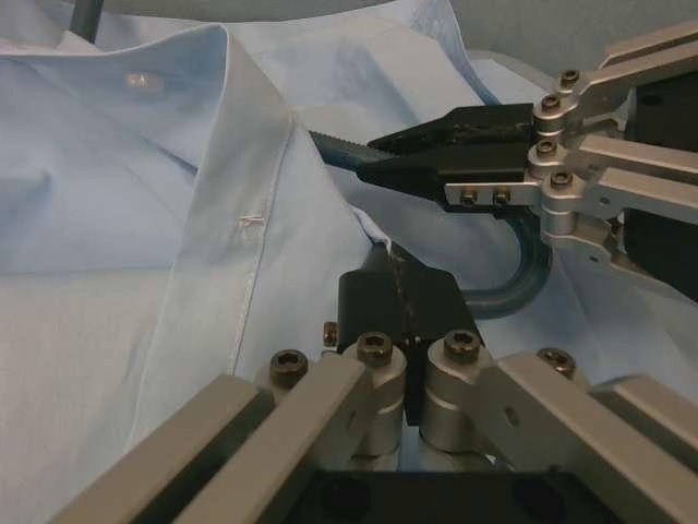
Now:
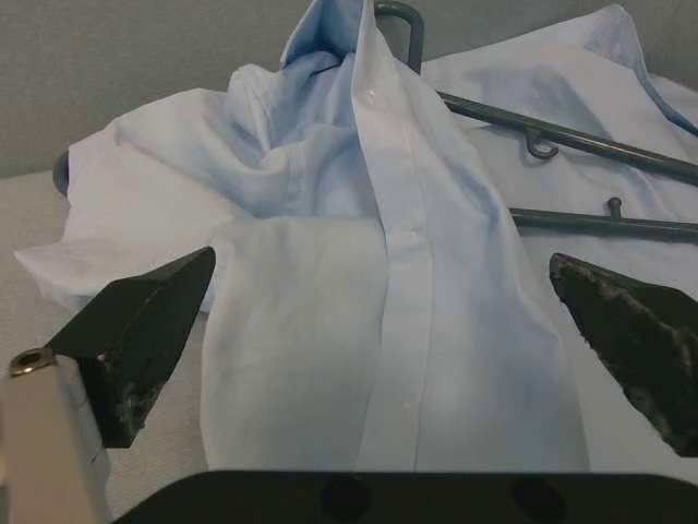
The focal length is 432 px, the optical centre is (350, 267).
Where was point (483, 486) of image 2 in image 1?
on the gripper
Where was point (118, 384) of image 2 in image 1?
on the gripper
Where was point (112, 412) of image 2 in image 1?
on the gripper
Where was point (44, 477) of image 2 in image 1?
out of view
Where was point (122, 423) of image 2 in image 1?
on the gripper
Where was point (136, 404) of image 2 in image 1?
on the gripper
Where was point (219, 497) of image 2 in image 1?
on the gripper
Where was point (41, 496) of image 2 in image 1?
out of view
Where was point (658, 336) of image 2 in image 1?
on the gripper
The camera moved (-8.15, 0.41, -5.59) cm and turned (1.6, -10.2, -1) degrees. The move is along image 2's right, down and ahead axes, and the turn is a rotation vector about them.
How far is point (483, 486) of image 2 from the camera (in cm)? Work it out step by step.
Match in image 1: it moves with the camera, so can't triangulate
Depth by eye ≈ 5.1 cm
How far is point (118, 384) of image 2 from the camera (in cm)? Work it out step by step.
Match in image 1: it moves with the camera, so can't triangulate
Depth by eye ≈ 7.8 cm
